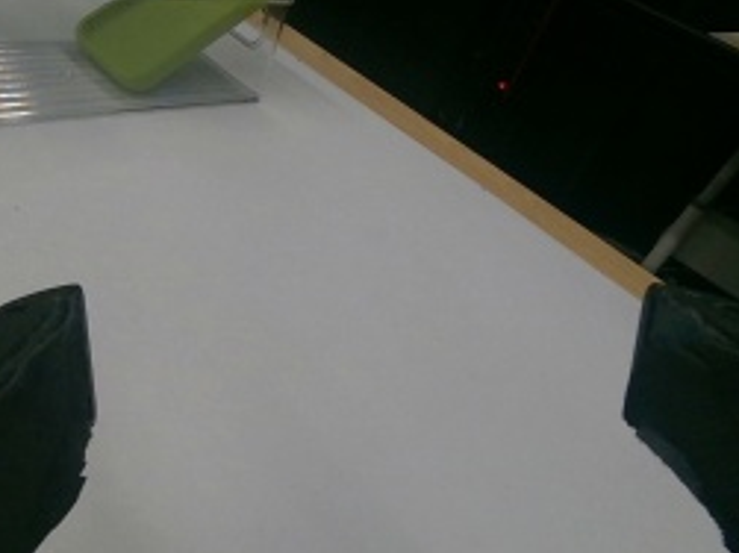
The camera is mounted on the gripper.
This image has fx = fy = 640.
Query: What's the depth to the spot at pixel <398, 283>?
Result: 33.9 centimetres
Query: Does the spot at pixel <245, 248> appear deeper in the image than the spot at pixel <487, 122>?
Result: no
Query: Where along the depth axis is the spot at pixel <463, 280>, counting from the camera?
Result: 36.4 centimetres
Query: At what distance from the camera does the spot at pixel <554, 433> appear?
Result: 29.3 centimetres
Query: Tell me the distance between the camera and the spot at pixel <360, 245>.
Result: 35.3 centimetres
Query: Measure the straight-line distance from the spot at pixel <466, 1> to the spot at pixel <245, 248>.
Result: 131.3 centimetres
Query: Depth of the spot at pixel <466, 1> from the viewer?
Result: 144.6 centimetres
